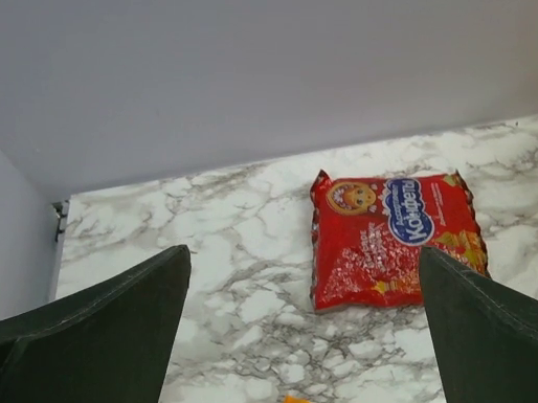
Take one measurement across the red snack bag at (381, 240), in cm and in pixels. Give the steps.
Physical size ≈ 23.2 cm
Edges: (312, 240), (482, 240)
Size in pixels = 482 - 312 = 170 px
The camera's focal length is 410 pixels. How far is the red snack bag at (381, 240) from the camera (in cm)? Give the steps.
Depth = focal length · physical size / size in pixels = 410 · 23.2 / 170 = 56.0 cm
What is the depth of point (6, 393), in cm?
6.4
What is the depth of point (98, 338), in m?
0.09
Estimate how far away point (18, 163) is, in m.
0.58
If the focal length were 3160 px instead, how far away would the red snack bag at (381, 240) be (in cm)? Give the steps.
Depth = focal length · physical size / size in pixels = 3160 · 23.2 / 170 = 431.2 cm
